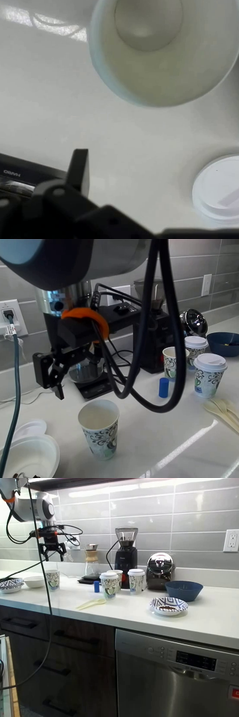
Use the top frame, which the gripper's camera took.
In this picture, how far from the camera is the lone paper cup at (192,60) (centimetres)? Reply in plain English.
The camera is separated from the lone paper cup at (192,60) by 23.5 cm.
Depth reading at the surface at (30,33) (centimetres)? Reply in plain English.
Along the camera's viewing axis, the surface at (30,33) is 29.0 cm out.
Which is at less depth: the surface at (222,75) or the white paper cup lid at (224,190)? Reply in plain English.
Looking at the surface at (222,75) and the white paper cup lid at (224,190), the camera sits closer to the surface at (222,75).
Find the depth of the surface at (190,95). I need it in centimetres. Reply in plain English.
The depth of the surface at (190,95) is 20.6 cm.
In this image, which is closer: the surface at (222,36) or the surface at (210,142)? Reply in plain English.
Of the surface at (222,36) and the surface at (210,142), nearest the camera position is the surface at (222,36).
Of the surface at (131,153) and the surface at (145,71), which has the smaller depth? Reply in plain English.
Of the surface at (131,153) and the surface at (145,71), the camera is closer to the surface at (145,71).
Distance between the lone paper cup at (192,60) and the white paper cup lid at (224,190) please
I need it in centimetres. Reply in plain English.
In the real scene, the lone paper cup at (192,60) and the white paper cup lid at (224,190) are separated by 18.8 cm, point to point.
